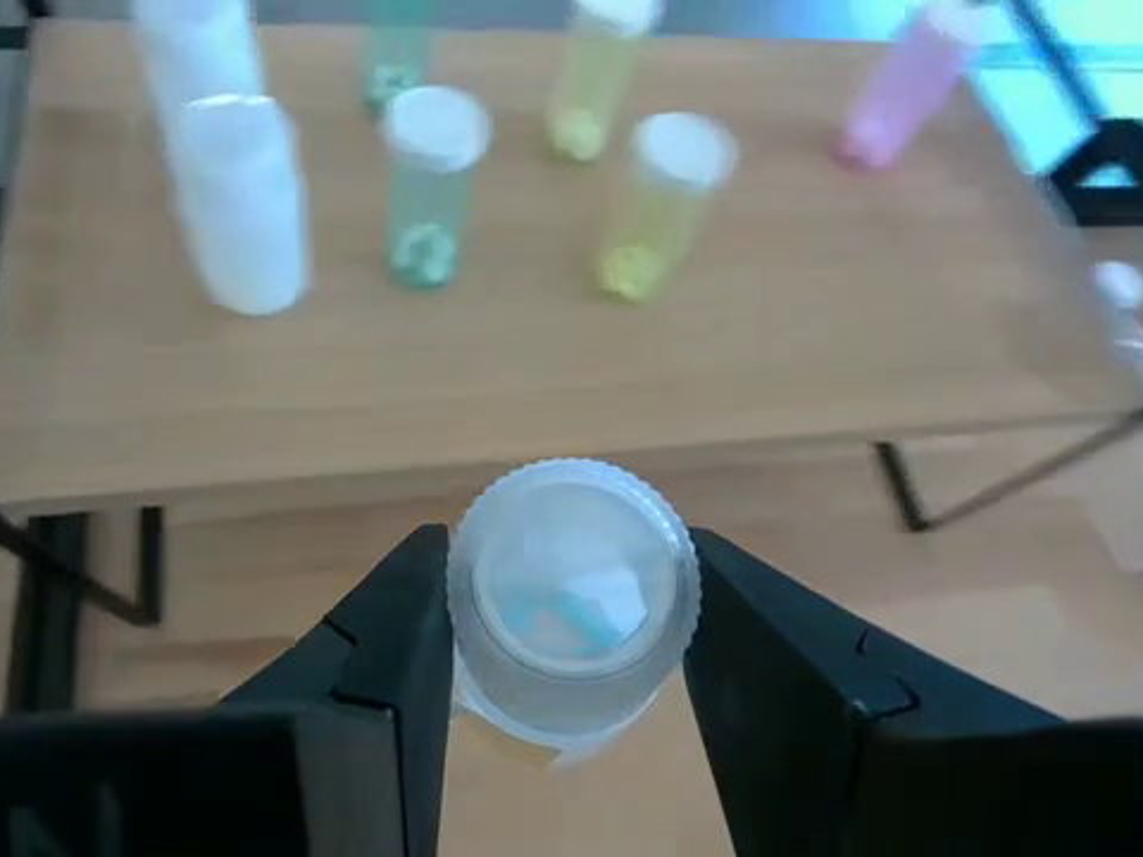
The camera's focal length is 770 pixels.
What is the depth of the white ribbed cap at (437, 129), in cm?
21.3
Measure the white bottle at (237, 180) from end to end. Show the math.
Real size ~ 6.4 cm
Edge pixels: (221, 95), (264, 312)
Size in pixels = sqrt((264 - 221)**2 + (312 - 95)**2) = 221 px
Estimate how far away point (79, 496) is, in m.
0.214
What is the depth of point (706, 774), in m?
0.345
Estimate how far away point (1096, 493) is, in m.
0.443
